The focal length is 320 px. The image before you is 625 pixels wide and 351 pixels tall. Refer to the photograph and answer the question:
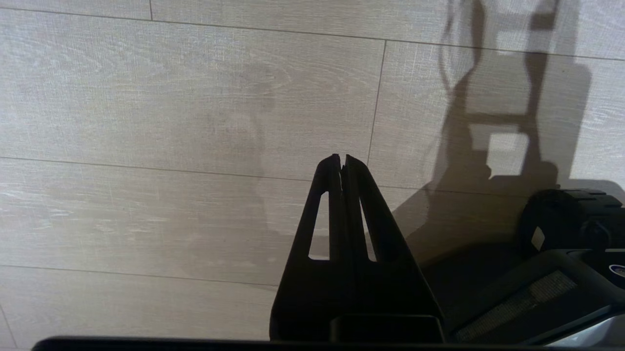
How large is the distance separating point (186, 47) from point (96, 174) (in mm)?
239

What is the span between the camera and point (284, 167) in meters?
0.46

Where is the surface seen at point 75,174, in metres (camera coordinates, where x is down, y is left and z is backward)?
(-0.005, 0.356, -0.470)

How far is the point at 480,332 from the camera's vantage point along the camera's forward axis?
0.30m

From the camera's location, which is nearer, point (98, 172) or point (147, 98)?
point (147, 98)

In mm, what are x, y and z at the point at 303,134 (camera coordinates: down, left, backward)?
(-61, 13, -437)

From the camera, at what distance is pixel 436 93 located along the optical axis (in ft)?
1.35

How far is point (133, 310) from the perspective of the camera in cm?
57.1

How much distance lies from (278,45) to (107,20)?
21.3 cm

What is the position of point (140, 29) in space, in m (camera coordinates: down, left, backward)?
(-0.184, 0.215, -0.390)

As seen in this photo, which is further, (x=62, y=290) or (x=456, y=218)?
(x=62, y=290)

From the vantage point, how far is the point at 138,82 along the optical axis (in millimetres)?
415

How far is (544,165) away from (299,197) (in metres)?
0.35

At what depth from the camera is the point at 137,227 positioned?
503mm

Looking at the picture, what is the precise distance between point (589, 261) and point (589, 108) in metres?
0.24

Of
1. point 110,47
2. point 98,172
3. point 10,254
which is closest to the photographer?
point 110,47

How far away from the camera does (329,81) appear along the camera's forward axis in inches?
16.14

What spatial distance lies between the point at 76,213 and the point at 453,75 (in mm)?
593

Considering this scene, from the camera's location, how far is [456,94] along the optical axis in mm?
413

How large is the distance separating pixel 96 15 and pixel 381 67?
1.168 ft

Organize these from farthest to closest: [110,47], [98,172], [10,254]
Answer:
1. [10,254]
2. [98,172]
3. [110,47]

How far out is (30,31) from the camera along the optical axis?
1.293 feet

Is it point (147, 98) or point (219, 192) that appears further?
point (219, 192)
